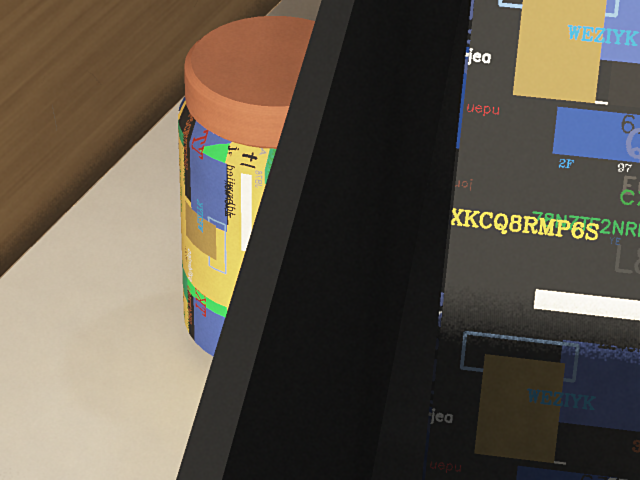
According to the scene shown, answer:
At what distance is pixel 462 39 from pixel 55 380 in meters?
0.254

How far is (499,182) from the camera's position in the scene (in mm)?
483

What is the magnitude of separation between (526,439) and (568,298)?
38 millimetres

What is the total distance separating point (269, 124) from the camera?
0.562 metres

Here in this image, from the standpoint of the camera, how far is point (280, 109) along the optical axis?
560 mm

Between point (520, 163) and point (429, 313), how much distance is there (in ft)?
0.564

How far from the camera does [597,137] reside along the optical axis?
478mm

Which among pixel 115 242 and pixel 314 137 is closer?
pixel 314 137

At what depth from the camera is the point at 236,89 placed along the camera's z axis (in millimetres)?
567

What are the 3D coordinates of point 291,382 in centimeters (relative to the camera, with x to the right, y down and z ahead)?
(-0.5, 2.6, 34.8)

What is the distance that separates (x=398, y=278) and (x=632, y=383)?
0.135m

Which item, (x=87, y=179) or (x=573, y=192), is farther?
(x=87, y=179)

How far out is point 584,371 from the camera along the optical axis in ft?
1.598

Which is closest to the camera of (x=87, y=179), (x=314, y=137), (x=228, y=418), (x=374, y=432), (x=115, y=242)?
(x=228, y=418)

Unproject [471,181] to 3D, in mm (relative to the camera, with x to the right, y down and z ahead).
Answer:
(38, -15, 484)

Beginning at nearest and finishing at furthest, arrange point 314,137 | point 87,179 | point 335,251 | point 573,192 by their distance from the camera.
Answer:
point 314,137, point 335,251, point 573,192, point 87,179

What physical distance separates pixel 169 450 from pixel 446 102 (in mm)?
217

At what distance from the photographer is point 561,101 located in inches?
18.82

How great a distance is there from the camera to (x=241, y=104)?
56.2cm

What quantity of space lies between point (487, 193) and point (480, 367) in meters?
0.045

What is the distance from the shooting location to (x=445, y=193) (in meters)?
0.702

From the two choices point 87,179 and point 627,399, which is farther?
point 87,179

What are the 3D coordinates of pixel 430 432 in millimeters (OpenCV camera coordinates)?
(28, 50, 494)
